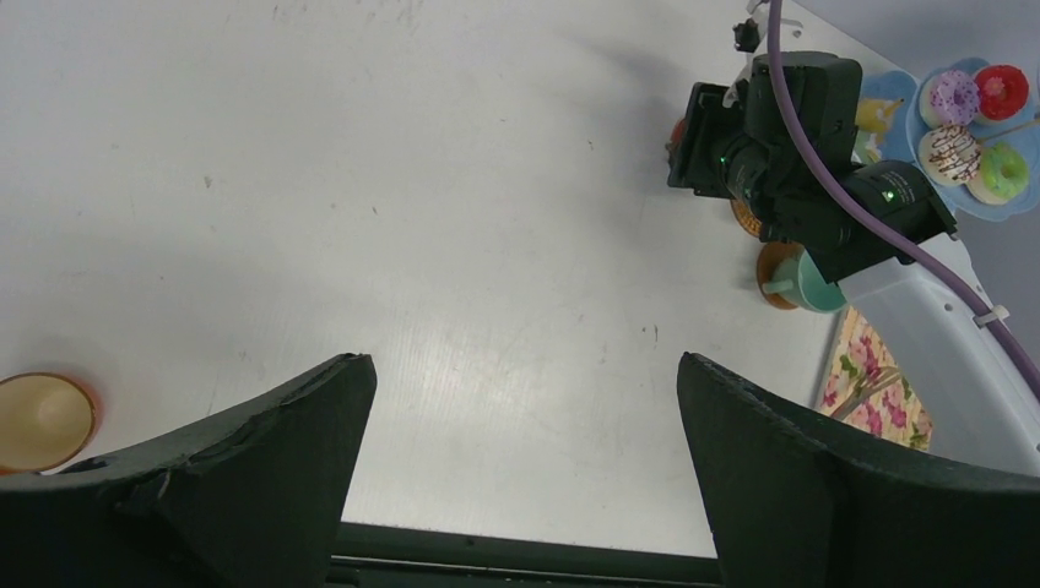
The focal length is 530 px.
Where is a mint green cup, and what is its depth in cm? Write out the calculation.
Location: (796, 282)
Opposite edges: (779, 264), (822, 313)
Apparent size = √((822 - 779)² + (313 - 264)²) = 65 px
Physical size ≈ 7.0 cm
Distance from the camera = focal length · physical size / apparent size = 530 · 7.0 / 65 = 57.1 cm
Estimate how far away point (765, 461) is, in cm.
9.3
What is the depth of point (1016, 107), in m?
0.607
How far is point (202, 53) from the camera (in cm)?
43.5
